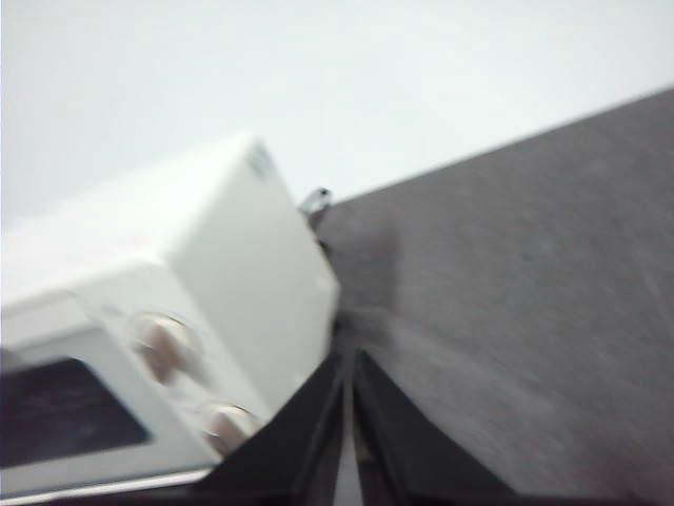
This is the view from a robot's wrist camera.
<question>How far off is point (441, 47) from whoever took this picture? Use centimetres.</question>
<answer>Close to 61.6 centimetres.</answer>
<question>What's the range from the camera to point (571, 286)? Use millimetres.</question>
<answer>Its depth is about 401 millimetres.</answer>
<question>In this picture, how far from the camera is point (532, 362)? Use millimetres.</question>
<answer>Roughly 352 millimetres.</answer>
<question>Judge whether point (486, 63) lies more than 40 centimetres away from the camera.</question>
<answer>Yes</answer>
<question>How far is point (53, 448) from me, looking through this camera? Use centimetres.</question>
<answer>Somewhere near 36.2 centimetres.</answer>
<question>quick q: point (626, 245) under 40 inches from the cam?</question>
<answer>Yes</answer>
